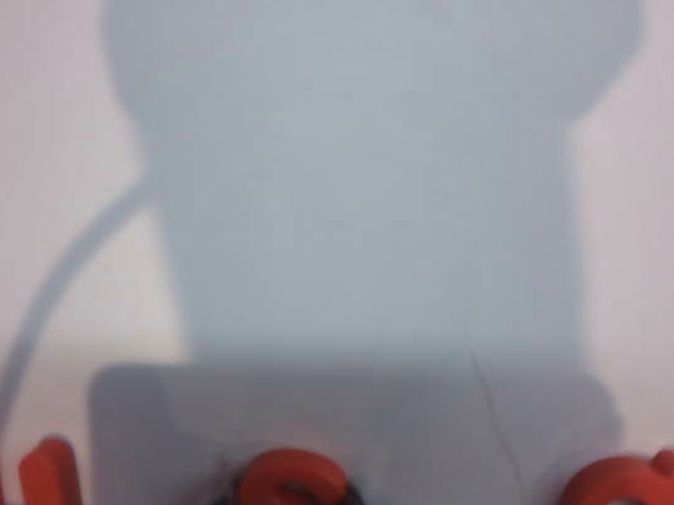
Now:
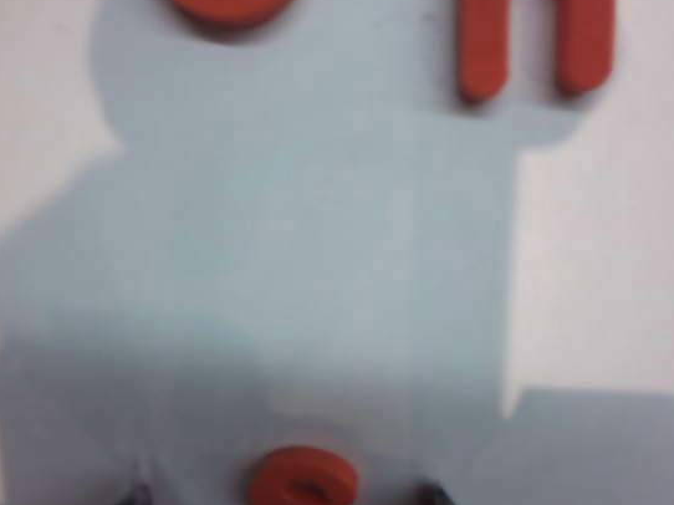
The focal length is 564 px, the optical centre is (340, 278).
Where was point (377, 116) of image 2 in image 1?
out of view
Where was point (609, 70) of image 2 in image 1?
out of view
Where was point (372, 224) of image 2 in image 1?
out of view
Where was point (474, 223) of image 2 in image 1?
out of view
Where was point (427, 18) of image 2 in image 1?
out of view
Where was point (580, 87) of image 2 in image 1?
out of view
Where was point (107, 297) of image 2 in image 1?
out of view
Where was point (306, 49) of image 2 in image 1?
out of view
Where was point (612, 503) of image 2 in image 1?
out of view
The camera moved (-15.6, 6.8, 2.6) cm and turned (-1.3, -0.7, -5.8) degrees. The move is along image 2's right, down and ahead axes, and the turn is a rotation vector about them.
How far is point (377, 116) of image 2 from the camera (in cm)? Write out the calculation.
In image 1: out of view, so can't triangulate
Depth by eye ≈ 8.9 cm
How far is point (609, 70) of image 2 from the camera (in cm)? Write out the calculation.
In image 1: out of view, so can't triangulate
Depth by eye ≈ 8.2 cm
